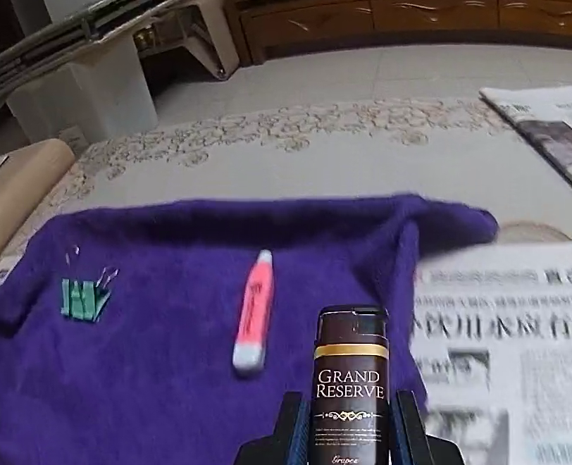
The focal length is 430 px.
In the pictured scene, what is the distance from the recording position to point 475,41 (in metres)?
1.696

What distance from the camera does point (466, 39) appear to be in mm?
1704

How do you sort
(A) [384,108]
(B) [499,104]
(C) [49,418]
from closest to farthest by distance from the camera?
(C) [49,418] < (B) [499,104] < (A) [384,108]

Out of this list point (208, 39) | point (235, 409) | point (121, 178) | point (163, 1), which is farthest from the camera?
point (208, 39)

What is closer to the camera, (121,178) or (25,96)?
(121,178)

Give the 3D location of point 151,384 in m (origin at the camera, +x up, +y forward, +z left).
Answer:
(-0.086, 0.237, 0.081)

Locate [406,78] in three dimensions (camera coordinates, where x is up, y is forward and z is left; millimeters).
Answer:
(594, 1531, -433)

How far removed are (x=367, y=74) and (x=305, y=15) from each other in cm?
47.4

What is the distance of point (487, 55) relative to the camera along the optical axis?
1.592m

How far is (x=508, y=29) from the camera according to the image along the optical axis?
1.588 metres

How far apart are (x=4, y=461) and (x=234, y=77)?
199.0cm

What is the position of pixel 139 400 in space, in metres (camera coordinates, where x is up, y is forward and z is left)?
(-0.094, 0.230, 0.089)

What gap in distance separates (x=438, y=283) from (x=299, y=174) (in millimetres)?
171

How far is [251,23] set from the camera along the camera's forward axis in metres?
1.897

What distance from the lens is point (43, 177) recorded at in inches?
20.38

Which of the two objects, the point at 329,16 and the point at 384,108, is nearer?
the point at 384,108

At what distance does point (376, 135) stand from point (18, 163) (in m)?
0.485

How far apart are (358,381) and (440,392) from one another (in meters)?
0.101

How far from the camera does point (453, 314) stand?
225 millimetres

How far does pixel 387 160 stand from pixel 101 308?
256 millimetres

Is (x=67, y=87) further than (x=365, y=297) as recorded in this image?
Yes

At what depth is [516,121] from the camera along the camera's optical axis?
1.155 feet

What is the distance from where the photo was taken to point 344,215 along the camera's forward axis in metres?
0.265
